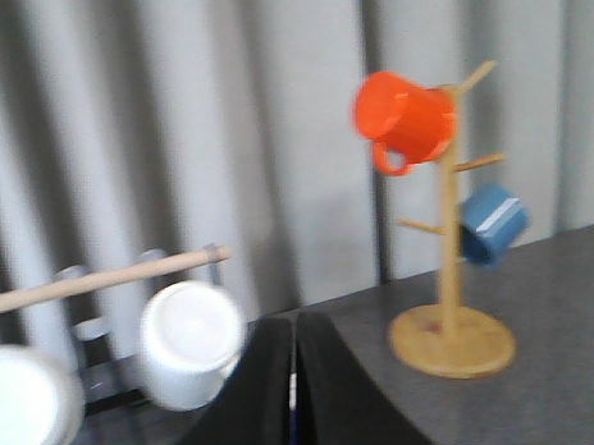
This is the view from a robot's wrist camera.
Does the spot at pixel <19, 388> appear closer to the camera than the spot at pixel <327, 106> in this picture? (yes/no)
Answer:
yes
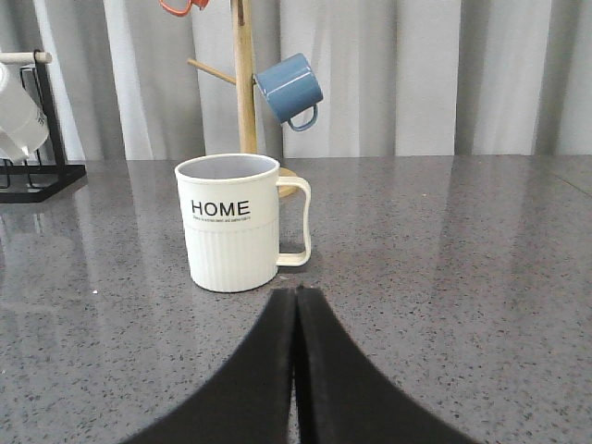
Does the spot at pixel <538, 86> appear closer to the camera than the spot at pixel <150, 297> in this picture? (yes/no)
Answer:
no
